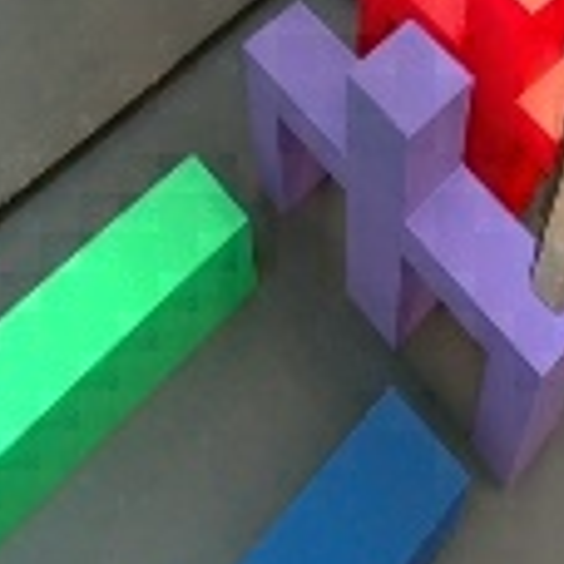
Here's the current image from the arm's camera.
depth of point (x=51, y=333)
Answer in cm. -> ~29.3 cm
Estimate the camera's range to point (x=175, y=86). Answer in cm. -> ~39.5 cm
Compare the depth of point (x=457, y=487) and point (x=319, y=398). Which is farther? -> Point (x=319, y=398)
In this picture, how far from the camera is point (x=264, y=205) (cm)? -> ~35.9 cm
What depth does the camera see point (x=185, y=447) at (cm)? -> ~30.9 cm
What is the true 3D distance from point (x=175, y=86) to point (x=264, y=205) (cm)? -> ~7.5 cm
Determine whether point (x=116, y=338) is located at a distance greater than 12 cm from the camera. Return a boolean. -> True
